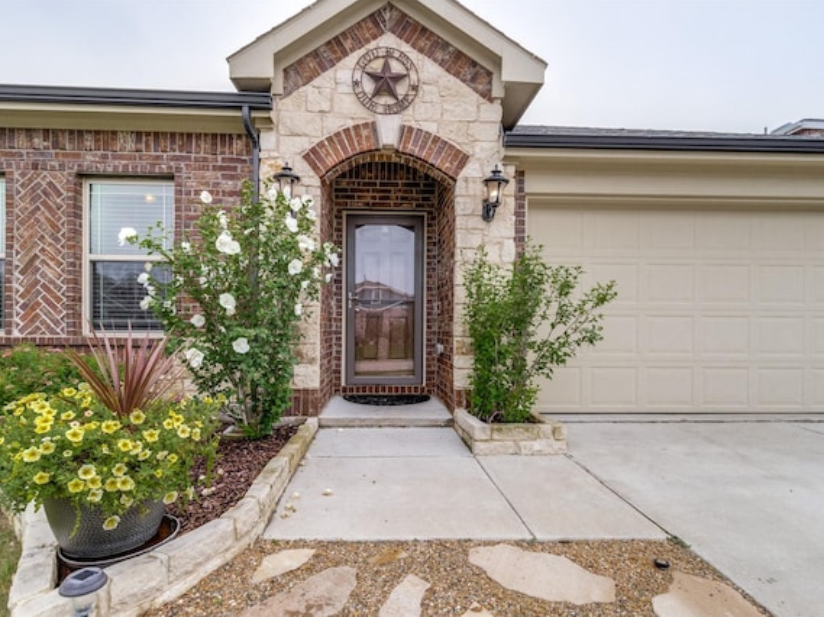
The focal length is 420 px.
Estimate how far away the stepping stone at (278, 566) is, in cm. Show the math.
Endpoints: (253, 574), (315, 550)
Real size ≈ 30.5 cm
Size in the image = √((315 - 253)² + (574 - 550)²) = 66 px
Depth = focal length · real size / size in the image = 420 · 30.5 / 66 = 194.1 cm
